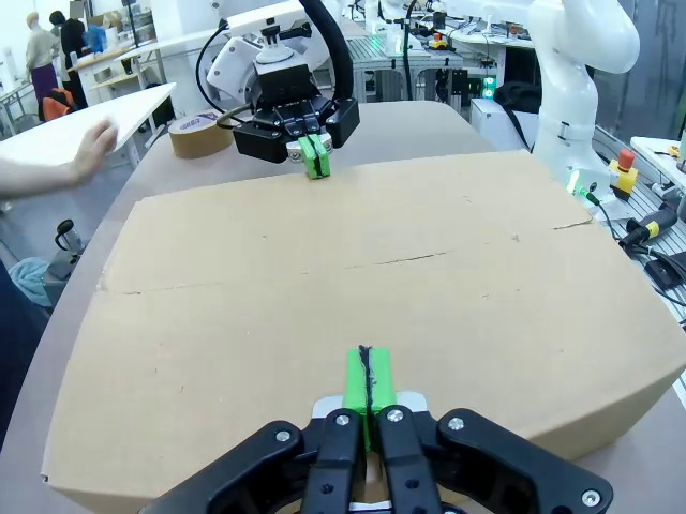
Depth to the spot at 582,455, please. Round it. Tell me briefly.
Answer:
Somewhere near 8in.
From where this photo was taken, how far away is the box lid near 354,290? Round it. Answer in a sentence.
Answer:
The box lid near 354,290 sits about 8in away.
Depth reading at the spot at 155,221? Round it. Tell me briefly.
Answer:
Somewhere near 11in.
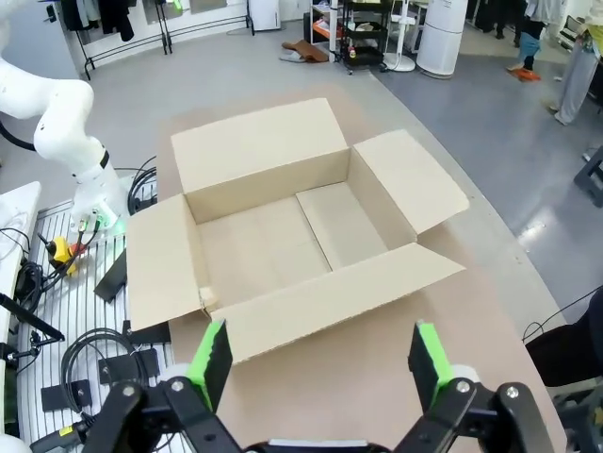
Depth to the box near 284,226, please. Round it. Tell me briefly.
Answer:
Somewhere near 27in.
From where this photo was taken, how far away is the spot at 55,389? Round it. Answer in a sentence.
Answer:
The spot at 55,389 sits about 23in away.
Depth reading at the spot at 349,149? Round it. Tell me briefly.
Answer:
Somewhere near 27in.
